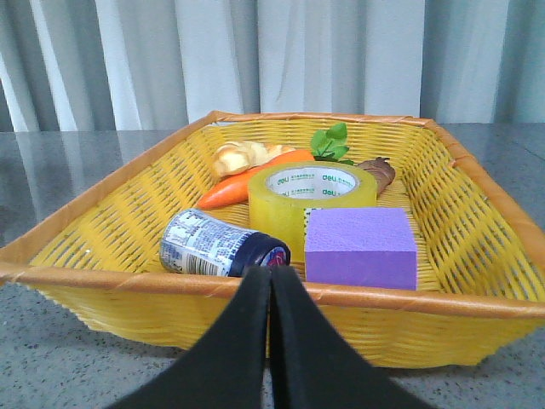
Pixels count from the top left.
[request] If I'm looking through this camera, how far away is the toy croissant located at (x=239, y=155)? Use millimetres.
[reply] 439
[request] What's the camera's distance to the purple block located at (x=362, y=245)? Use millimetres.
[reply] 227
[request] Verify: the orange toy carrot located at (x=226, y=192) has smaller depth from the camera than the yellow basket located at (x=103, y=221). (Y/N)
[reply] N
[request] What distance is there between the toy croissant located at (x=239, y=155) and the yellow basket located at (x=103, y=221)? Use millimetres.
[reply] 173
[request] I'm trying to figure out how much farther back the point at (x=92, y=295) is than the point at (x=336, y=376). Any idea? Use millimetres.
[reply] 153
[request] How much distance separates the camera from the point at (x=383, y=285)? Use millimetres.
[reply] 230
